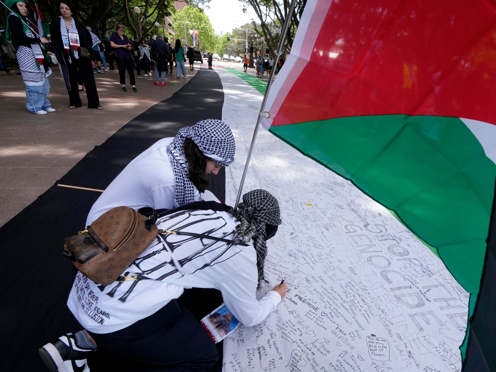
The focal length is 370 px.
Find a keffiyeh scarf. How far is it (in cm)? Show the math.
Location: (256, 223)
Edges: (256, 189), (258, 289)
Span in pixels = sqrt((258 - 256)^2 + (289 - 189)^2) = 100 px
Actual span: about 44.2 cm
Depth = focal length * actual span / span in pixels = 370 * 44.2 / 100 = 163.5 cm
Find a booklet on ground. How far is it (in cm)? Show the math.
Location: (220, 323)
Edges: (209, 334), (231, 312)
Span in pixels = sqrt((231 - 209)^2 + (334 - 312)^2) = 31 px
Actual span: about 13.8 cm
Depth = focal length * actual span / span in pixels = 370 * 13.8 / 31 = 164.7 cm
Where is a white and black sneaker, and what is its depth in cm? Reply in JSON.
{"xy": [69, 364], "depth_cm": 137.1}
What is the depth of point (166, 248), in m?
1.290
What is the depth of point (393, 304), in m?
1.954
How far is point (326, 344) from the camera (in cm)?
170.3
